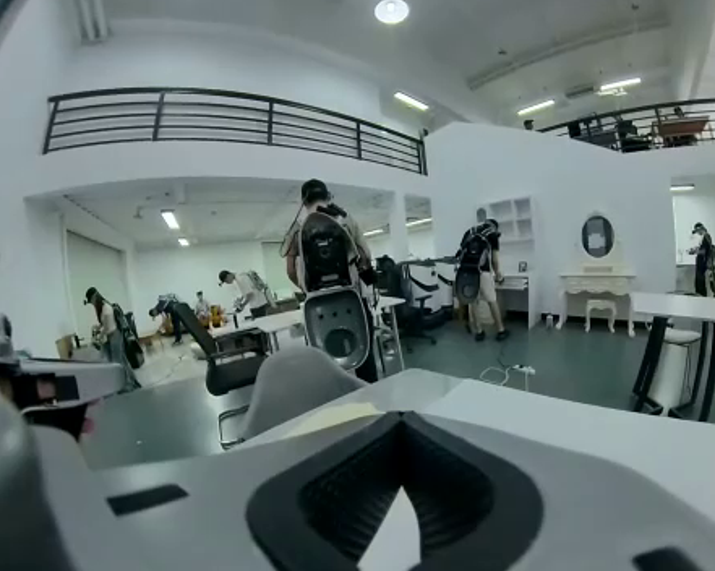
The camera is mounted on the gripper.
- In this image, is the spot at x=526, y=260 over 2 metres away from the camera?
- yes
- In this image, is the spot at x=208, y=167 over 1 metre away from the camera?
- yes
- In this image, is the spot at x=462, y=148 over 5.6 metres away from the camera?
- no
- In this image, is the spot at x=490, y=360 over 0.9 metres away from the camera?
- yes
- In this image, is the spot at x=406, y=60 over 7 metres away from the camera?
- no
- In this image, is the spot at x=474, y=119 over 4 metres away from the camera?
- yes
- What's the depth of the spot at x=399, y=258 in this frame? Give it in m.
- That's 4.41 metres.
